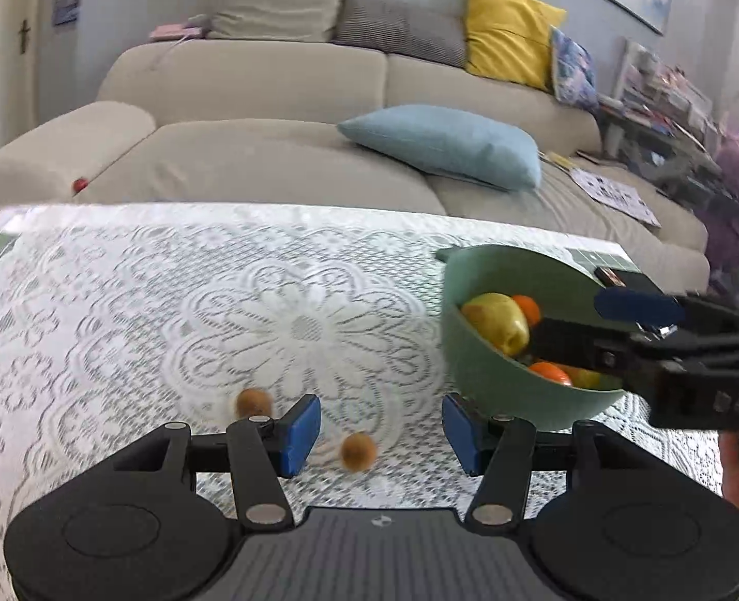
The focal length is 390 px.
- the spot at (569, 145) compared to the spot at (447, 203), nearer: The spot at (447, 203).
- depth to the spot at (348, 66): 43.4 inches.
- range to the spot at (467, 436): 4.2 inches.
